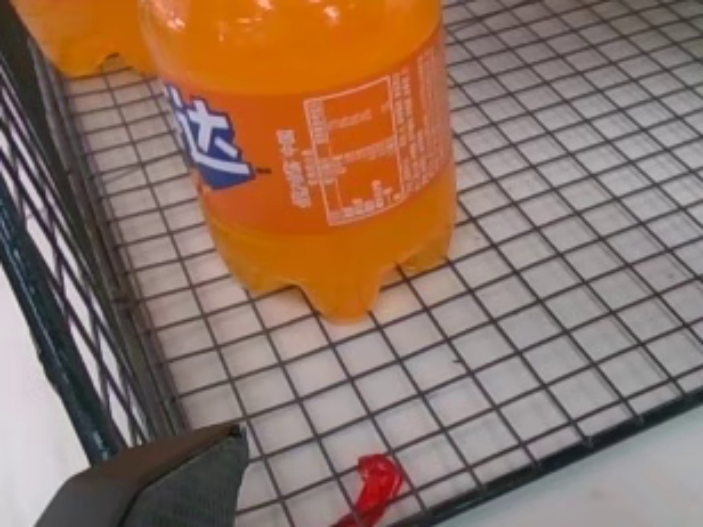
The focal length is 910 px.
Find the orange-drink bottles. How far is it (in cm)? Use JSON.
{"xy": [300, 69], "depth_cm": 17.1}
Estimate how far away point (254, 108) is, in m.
0.175
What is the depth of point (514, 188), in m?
0.251
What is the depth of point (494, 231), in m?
0.241
